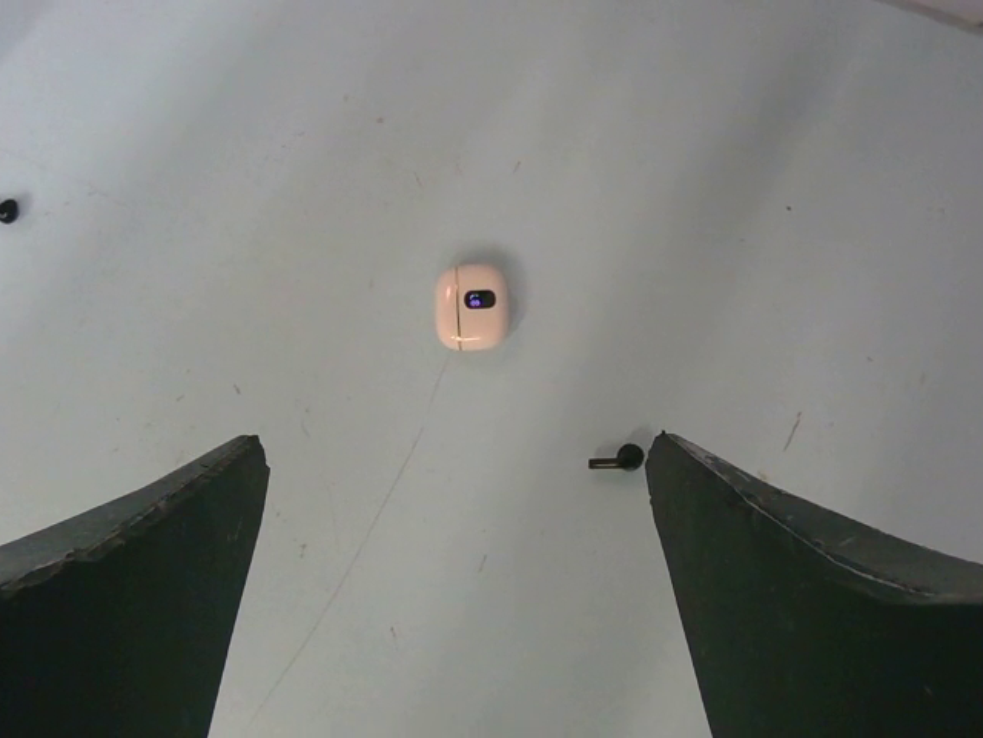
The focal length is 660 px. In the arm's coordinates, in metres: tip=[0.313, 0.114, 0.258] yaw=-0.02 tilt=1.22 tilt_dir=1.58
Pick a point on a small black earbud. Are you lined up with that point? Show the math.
Small black earbud: at (627, 460)
Spot straight below the gripper: (493, 542)
Offset right in the picture ~ 0.077 m
Offset up in the picture ~ 0.044 m
Picture right, in the arm's axes = (cos(yaw), sin(yaw)) = (cos(-0.02), sin(-0.02)) = (1.000, -0.020)
Picture up, in the arm's axes = (-sin(yaw), cos(yaw)) = (0.020, 1.000)
Move = offset right * picture right + offset up * picture up = 0.077 * (1.000, -0.020) + 0.044 * (0.020, 1.000) = (0.078, 0.042) m
New position = tip + move = (0.313, 0.114) + (0.078, 0.042) = (0.391, 0.156) m
Distance to move = sqrt(0.078**2 + 0.042**2) = 0.089 m
Lined up (within 0.02 m)? 0.089 >= 0.02, so no
